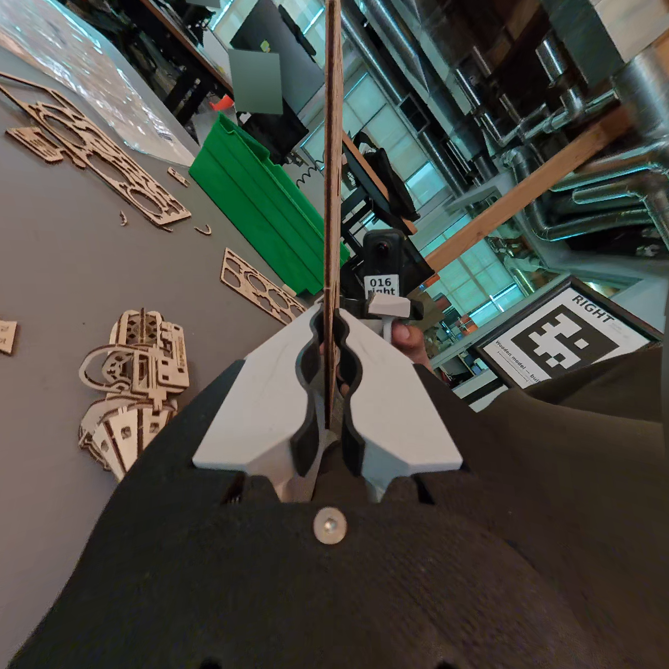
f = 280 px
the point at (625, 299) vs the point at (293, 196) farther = point at (625, 299)
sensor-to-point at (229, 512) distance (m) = 0.05
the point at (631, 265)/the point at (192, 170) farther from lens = point at (631, 265)
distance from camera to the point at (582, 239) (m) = 3.55
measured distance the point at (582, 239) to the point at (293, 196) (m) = 4.44
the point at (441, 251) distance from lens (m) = 2.69
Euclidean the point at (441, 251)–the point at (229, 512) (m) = 2.96
